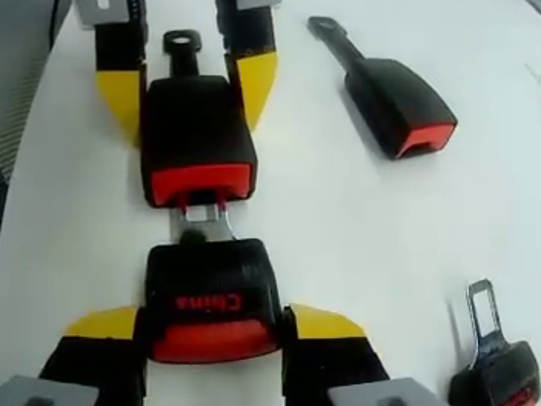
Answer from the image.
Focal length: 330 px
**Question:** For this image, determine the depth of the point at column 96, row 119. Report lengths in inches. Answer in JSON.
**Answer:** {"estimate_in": 7.0}

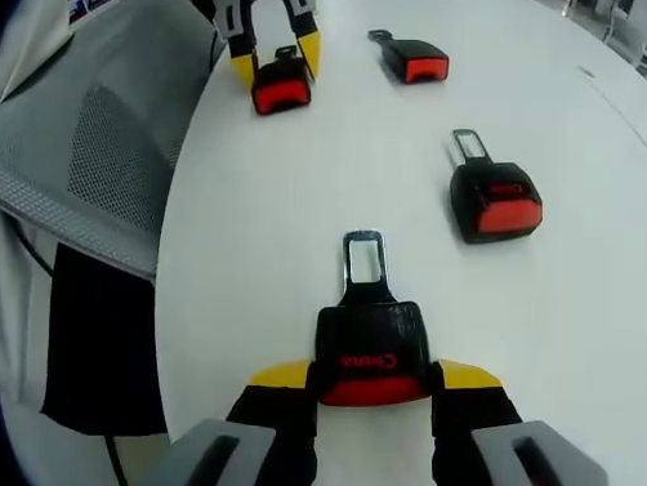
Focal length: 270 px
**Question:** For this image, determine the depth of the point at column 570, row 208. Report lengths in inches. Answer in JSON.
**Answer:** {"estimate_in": 5.9}

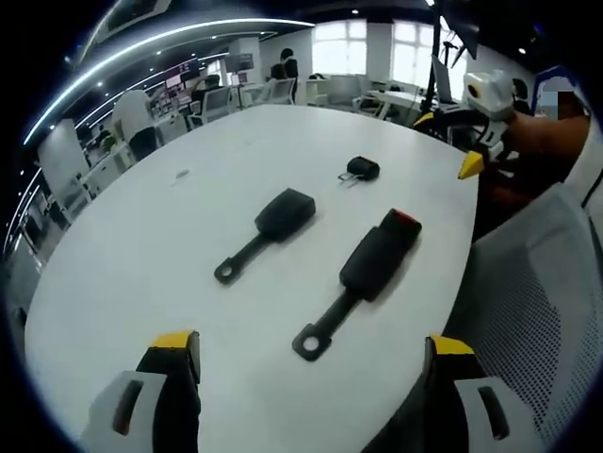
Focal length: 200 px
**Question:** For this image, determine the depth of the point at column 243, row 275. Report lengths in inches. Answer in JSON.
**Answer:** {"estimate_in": 8.6}

